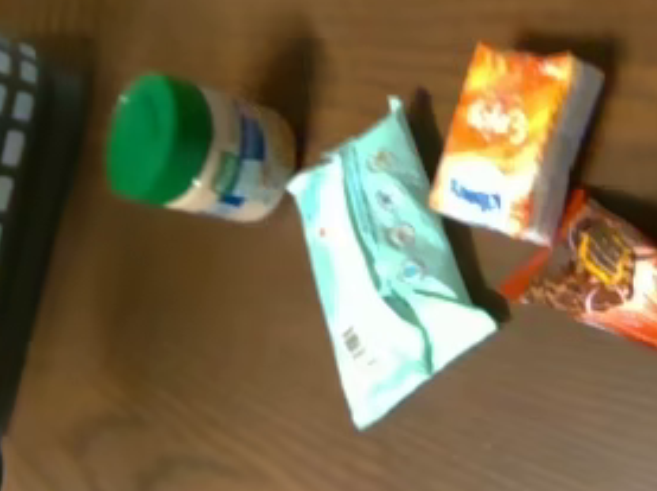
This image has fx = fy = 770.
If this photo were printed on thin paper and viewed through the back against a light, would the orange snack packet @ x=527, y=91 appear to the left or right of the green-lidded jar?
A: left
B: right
A: left
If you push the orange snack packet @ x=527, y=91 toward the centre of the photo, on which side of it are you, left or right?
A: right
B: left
A: right
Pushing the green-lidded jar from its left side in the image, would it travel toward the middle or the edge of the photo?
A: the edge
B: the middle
B: the middle
